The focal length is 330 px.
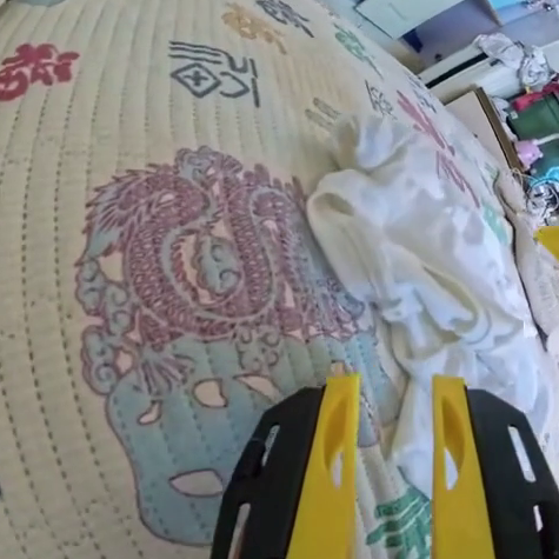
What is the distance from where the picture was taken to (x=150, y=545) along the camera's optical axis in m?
0.10

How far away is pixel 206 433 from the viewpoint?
0.14 m

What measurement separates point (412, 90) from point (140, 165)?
63.5cm

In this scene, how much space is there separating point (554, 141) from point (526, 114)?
0.27m

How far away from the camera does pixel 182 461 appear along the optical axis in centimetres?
12.7

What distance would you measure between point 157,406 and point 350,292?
147 mm

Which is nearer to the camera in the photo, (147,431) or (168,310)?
(147,431)

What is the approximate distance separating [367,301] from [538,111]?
197.6 cm

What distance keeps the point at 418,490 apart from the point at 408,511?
0.02 meters

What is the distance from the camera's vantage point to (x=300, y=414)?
9.3 cm

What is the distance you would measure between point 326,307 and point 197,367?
0.10 m

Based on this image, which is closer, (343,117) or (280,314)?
(280,314)

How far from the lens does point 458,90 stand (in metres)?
1.57

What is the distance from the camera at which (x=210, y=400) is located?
144 mm

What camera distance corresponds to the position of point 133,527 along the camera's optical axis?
106 mm

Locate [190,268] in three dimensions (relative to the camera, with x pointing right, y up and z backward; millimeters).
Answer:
(-44, 6, -166)

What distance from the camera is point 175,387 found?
0.458 ft

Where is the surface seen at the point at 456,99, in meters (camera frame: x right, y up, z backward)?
(0.851, 1.055, -1.547)

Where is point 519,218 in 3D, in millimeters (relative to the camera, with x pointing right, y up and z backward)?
(631, 209, -749)

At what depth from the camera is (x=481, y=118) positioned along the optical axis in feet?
4.68

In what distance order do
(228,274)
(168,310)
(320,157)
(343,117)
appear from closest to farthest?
(168,310), (228,274), (320,157), (343,117)

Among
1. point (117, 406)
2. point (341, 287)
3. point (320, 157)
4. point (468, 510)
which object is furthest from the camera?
point (320, 157)

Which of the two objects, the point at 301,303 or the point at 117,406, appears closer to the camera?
the point at 117,406
